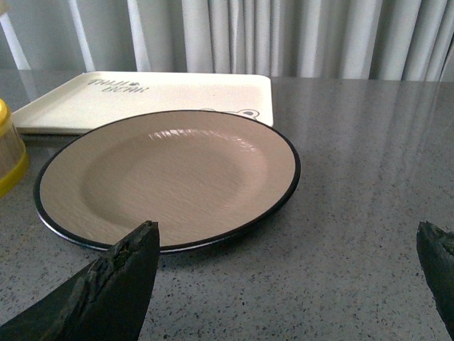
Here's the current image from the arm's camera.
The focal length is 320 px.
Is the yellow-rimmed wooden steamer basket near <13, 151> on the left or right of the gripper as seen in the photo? left
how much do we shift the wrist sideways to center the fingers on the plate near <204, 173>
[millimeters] 60 mm to the left
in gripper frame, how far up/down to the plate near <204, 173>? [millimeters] 105 mm down
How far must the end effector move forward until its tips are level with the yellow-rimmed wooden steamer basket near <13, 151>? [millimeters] 215 mm
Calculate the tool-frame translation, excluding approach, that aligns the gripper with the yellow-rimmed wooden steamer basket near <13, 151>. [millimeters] 264 mm to the left, 89 mm down
